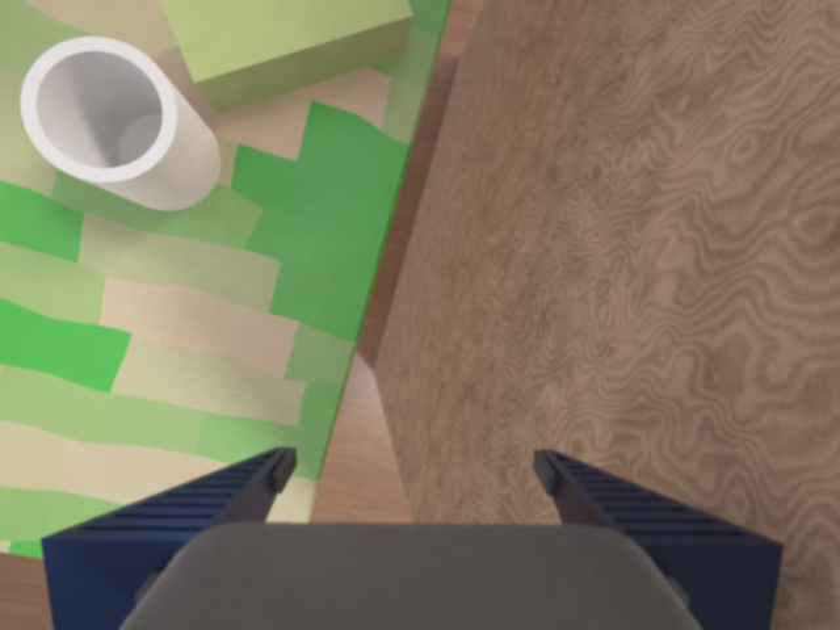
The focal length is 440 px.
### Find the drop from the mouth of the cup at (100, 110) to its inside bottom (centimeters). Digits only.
5.3

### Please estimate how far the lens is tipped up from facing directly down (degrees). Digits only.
9

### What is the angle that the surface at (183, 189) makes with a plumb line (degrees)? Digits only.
1

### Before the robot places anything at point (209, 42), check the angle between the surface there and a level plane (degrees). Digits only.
0

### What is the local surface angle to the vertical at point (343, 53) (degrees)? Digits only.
0

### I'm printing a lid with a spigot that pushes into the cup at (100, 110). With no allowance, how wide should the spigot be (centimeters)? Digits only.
4.1

